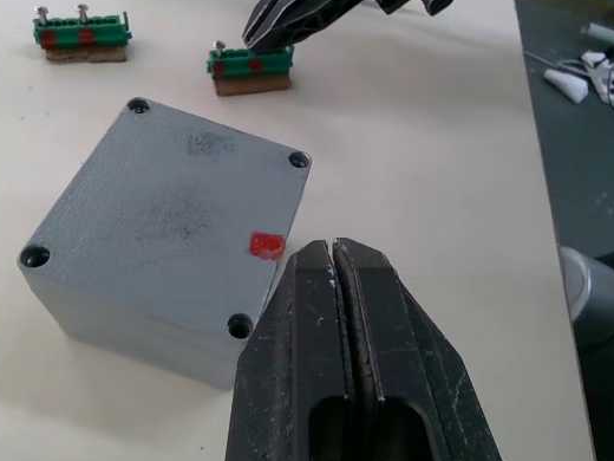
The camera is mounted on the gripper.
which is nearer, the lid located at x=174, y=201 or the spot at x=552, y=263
The lid located at x=174, y=201
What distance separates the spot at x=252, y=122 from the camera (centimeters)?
24.0 cm
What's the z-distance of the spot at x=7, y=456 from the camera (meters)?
0.144 m
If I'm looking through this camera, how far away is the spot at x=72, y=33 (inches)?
9.1 in
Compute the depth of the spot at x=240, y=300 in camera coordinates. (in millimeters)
132 mm
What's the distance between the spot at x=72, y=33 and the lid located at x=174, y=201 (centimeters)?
15.1 cm
